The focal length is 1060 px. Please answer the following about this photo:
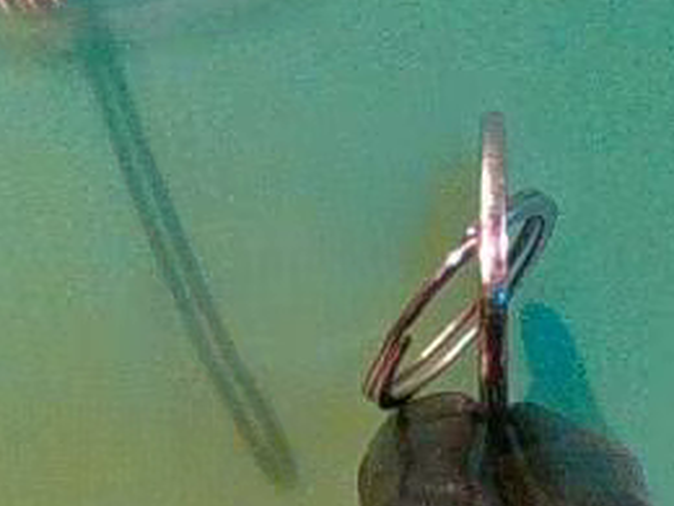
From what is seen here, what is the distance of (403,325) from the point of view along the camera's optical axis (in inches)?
4.70

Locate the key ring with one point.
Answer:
[465, 294]

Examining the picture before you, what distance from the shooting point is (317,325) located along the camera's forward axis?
120 mm

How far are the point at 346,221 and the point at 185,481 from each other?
38mm

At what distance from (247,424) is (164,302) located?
17mm

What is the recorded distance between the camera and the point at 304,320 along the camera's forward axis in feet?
0.392

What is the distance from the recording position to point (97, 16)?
0.113m

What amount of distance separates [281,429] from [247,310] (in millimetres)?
15

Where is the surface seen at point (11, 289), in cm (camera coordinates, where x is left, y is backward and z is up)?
(3.7, -12.3, -0.4)

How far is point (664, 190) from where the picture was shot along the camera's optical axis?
0.371 feet

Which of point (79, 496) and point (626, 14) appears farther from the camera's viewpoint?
point (79, 496)

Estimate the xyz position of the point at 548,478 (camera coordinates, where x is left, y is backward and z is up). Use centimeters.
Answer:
(-1.6, -7.7, -1.7)

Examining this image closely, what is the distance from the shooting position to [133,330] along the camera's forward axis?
0.123 m

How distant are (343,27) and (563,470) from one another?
0.054 meters

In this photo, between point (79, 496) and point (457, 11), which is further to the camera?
point (79, 496)

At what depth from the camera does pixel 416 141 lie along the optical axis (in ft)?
0.372

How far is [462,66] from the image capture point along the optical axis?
111 mm
